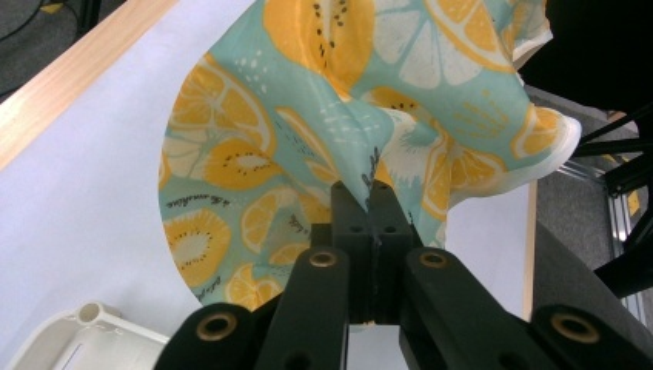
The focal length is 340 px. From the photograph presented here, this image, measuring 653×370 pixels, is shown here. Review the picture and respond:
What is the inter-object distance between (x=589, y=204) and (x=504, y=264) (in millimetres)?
1296

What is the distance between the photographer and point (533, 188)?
405mm

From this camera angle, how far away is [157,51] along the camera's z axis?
1.287 feet

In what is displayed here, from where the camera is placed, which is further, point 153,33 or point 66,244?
point 153,33

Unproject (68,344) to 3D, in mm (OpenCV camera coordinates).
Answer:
(-193, 119, 248)

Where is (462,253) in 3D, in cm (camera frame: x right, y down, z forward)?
(14.0, 7.0, 34.4)

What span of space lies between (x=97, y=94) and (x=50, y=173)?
0.319 feet

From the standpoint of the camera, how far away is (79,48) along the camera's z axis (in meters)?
0.39

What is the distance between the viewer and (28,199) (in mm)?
293

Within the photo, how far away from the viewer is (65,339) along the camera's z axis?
0.24m

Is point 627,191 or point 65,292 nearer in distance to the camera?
point 65,292

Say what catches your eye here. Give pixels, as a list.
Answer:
- cloth (308, 139)

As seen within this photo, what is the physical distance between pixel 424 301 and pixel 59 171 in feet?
1.20

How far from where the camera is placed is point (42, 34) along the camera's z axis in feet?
3.78

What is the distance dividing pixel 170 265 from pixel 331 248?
26.0 centimetres

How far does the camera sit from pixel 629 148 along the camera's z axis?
121.9cm

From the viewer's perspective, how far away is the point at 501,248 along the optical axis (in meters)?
0.36

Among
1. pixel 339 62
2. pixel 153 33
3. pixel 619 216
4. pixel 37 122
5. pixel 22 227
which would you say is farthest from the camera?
pixel 619 216
